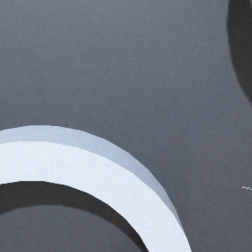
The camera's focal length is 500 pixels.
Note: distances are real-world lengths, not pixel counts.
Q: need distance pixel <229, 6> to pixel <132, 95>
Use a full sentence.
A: The estimated distance from pixel <132, 95> to pixel <229, 6> is 0.040 m.
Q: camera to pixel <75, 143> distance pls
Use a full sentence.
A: Pixel <75, 143> appears at a camera distance of 0.146 m.
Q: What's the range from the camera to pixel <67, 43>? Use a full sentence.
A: The camera's distance to pixel <67, 43> comes out to 0.160 m.
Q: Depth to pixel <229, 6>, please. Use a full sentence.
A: The z-distance from the camera to pixel <229, 6> is 0.160 m.
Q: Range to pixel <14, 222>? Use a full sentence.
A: Pixel <14, 222> sits 0.171 m from the camera.
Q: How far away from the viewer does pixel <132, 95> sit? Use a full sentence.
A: The depth of pixel <132, 95> is 0.164 m.
